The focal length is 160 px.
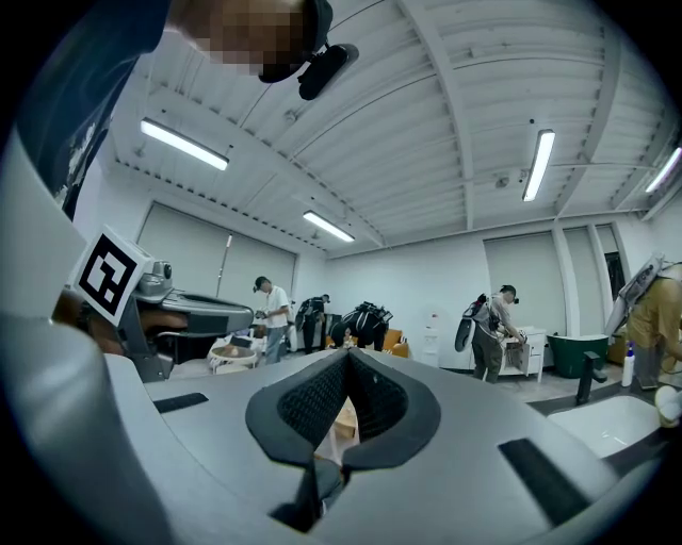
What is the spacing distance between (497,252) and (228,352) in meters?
4.769

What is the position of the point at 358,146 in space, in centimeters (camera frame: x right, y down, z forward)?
(10.0, -138.2, 150.3)

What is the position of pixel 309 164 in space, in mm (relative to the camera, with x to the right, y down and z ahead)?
(-500, -1355, 1772)

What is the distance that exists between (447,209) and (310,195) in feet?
7.277

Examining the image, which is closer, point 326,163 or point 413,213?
point 326,163

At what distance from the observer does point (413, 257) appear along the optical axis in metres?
3.292

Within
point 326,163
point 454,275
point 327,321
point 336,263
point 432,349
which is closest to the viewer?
point 326,163

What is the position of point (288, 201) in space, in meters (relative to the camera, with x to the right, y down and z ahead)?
(-1.044, -1.208, 2.528)

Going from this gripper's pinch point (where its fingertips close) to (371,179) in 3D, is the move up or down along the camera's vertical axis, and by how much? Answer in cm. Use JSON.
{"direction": "up", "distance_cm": 130.5}

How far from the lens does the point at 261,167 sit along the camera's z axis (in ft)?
5.765

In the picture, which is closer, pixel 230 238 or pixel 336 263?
pixel 230 238

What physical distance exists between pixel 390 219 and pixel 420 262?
1.083m

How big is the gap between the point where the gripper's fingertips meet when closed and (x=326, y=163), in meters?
2.182

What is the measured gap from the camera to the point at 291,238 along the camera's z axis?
3.861 metres

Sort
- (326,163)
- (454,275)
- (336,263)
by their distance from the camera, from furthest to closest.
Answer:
(336,263) → (454,275) → (326,163)

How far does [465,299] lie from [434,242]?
4.267ft

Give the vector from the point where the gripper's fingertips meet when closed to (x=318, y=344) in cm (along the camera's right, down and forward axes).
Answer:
(-74.0, 166.9, 351.3)

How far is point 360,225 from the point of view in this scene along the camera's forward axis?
114.95 inches

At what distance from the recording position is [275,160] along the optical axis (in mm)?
1563

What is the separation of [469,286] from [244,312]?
3.293 meters

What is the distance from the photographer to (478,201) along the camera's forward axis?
6.760 ft

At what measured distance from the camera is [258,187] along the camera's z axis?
2170 mm

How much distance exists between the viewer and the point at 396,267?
347.2 cm

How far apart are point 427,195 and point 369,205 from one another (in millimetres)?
943

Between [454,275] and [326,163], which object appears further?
[454,275]

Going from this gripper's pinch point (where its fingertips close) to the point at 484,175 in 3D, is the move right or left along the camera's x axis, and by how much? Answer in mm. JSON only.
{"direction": "right", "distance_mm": 1751}

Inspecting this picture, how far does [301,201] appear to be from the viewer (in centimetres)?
253.3
